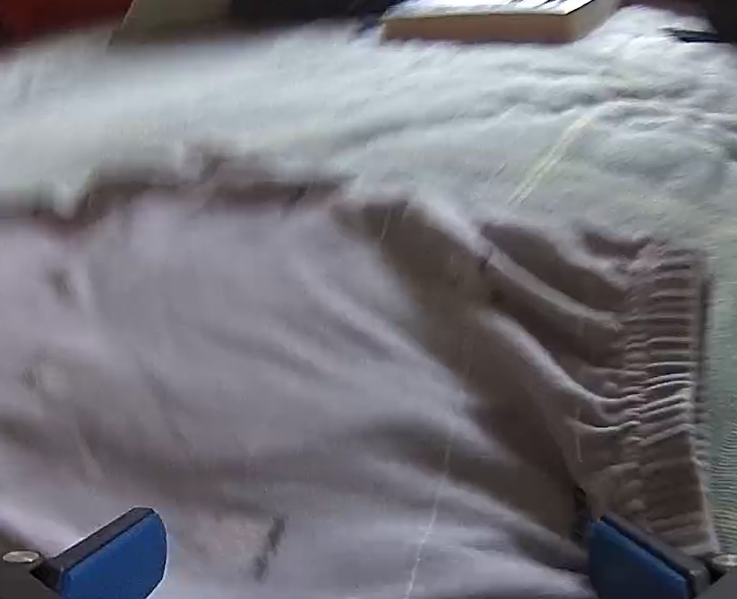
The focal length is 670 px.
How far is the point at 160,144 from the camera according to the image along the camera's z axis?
41.0cm

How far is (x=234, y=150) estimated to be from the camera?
325 mm

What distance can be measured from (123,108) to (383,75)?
0.720 ft

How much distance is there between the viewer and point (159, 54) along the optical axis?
0.698 m

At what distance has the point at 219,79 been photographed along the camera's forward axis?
538 millimetres

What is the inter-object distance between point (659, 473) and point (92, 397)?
177 mm

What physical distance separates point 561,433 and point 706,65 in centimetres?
40.9

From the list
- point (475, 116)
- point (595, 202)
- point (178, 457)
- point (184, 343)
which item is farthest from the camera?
point (475, 116)

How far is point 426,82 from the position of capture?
0.434 meters

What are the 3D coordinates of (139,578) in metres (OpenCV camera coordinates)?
(-0.043, 0.051, 0.110)

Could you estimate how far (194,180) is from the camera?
320 millimetres

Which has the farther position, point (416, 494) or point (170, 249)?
point (170, 249)

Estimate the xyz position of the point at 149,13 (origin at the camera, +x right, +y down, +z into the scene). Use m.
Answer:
(-0.298, -0.397, 0.824)

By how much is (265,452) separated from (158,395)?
0.048 m

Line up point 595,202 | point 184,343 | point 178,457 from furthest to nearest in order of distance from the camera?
point 595,202, point 184,343, point 178,457

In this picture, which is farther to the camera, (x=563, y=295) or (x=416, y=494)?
(x=563, y=295)

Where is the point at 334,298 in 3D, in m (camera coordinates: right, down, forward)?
(-0.012, 0.000, 0.233)

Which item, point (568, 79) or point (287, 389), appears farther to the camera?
point (568, 79)

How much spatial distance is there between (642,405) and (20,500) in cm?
18.5

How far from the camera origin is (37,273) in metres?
0.288

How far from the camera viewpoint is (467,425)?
179 mm

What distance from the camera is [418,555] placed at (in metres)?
0.154

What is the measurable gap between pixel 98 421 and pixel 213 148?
7.01 inches
